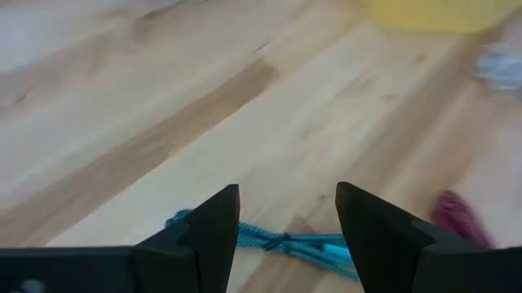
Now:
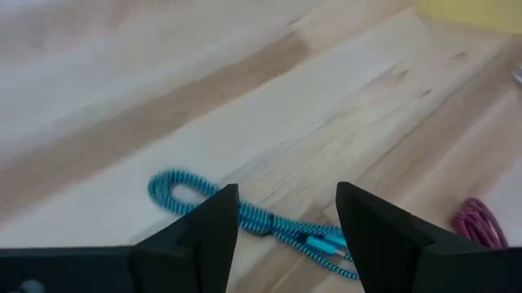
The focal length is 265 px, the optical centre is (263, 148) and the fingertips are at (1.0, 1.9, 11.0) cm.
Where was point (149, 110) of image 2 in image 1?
[137, 144]
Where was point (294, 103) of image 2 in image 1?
[269, 123]
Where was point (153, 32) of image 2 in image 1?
[135, 72]
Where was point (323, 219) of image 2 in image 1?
[307, 229]
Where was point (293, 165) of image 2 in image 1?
[274, 180]
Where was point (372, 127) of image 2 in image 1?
[346, 134]
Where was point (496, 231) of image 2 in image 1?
[473, 220]
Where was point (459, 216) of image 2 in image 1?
[437, 209]
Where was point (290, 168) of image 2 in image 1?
[272, 184]
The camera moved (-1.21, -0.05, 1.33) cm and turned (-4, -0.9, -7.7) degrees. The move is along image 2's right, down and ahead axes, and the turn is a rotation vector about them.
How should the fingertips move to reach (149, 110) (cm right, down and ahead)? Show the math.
Match in image 1: (137, 144)
Lens distortion: small
Corrected for the turn = (137, 144) rotated by (4, 0.9, 7.7) degrees = (144, 109)
Shift in x = 144 - 149 = -5 px, too small to triangulate
Depth ~ 18.4 cm
Right of the camera = (x - centre x) * depth / focal length = (149 - 263) * 18.4 / 265 = -7.9 cm
Down from the camera = (y - centre y) * depth / focal length = (110 - 148) * 18.4 / 265 = -2.6 cm
Offset = (right, down, depth) - fingertips = (-7.9, -2.6, 18.4) - (1.0, 1.9, 11.0) = (-8.9, -4.5, 7.4) cm
Is that point where the fingertips would close? no
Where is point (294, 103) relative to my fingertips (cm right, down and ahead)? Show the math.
Match in image 1: (269, 123)
Lens distortion: small
Corrected for the turn = (269, 123) rotated by (4, 0.9, 7.7) degrees = (278, 106)
Shift in x = 278 - 294 = -16 px
Pixels from centre = 278 - 263 = 15 px
Depth = (focal length * move right - pixels from centre * move ahead) / shift = (265 * (-1.21) - 15 * 1.33) / (-16) = (-320.65 - 19.95) / (-16) = -340.6 / (-16) = 21.3 cm
Right of the camera = (x - centre x) * depth / focal length = (294 - 263) * 21.3 / 265 = 2.5 cm
Down from the camera = (y - centre y) * depth / focal length = (103 - 148) * 21.3 / 265 = -3.6 cm
Offset = (right, down, depth) - fingertips = (2.5, -3.6, 21.3) - (1.0, 1.9, 11.0) = (1.5, -5.5, 10.3) cm
Is that point where the fingertips would close? no
